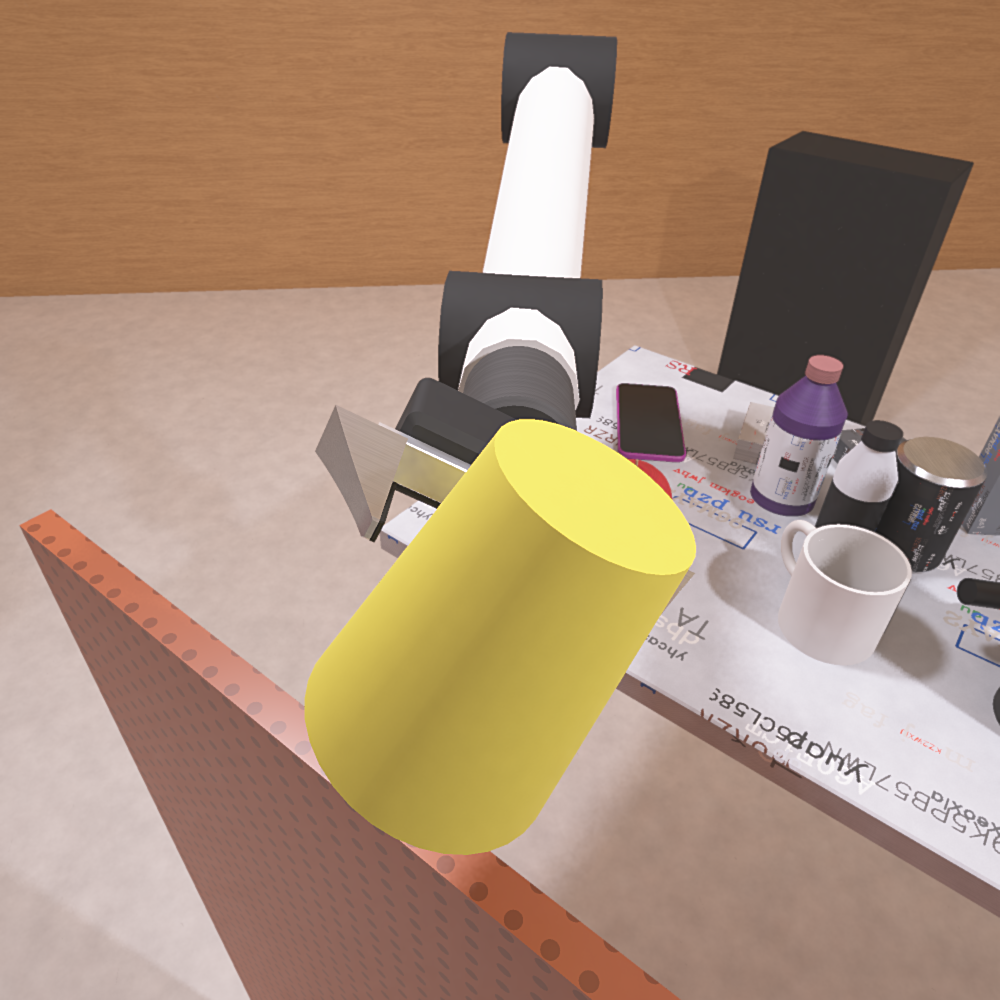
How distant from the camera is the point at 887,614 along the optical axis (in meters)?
0.605

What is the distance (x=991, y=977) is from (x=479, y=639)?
1.523m

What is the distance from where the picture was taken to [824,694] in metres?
0.613

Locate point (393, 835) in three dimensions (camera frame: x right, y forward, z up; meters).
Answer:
(-0.031, 0.225, -0.098)

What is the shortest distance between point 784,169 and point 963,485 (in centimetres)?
176.0

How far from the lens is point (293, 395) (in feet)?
8.498

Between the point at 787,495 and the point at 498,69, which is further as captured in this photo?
the point at 498,69

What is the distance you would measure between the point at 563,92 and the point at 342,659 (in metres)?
0.477

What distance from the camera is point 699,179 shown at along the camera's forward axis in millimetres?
3181

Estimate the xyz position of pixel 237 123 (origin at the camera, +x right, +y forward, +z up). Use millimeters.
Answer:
(-968, 2833, 1388)

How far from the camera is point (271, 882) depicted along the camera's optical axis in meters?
0.528

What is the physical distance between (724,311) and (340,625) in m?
2.183

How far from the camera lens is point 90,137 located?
280.0cm

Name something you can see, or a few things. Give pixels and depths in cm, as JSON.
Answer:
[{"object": "phone", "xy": [649, 423], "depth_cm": 89.9}, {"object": "cup", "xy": [496, 640], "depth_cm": 19.7}]

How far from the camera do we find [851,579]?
67.3 centimetres

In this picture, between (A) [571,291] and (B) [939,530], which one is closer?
(A) [571,291]

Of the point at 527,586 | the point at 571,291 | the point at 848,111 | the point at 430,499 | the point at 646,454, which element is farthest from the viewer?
the point at 848,111

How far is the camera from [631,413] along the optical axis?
0.915 m
